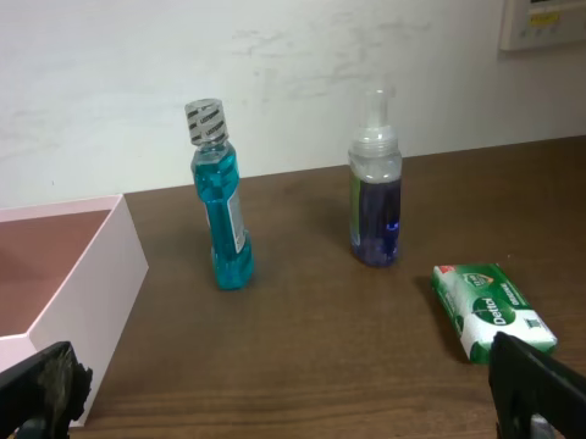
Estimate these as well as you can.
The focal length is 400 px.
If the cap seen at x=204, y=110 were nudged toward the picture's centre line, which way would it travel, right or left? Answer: Right
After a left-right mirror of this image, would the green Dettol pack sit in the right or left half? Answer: Left
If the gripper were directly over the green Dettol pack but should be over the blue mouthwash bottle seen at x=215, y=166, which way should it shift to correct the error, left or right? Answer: Left
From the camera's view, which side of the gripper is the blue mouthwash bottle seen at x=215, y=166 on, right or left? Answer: Left
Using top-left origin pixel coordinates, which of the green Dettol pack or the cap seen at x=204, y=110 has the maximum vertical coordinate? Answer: The green Dettol pack
